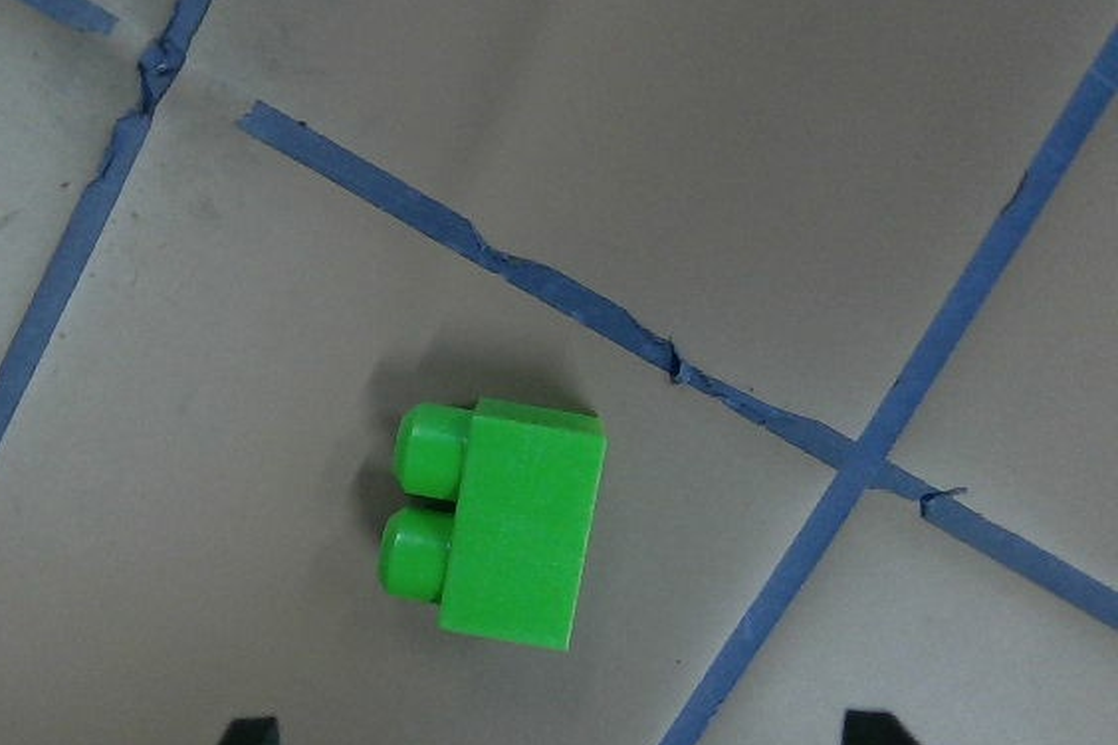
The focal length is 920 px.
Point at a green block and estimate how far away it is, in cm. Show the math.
Pixel: (498, 561)
Edge pixels: (468, 632), (508, 403)
Apparent span = √((508 − 468)² + (632 − 403)²) = 232 px
Physical span ≈ 6.5 cm
Distance = focal length × physical span ÷ apparent span = 920 × 6.5 ÷ 232 = 25.8 cm
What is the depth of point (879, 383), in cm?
27.4
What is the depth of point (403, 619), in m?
0.295
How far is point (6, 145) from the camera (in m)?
0.277
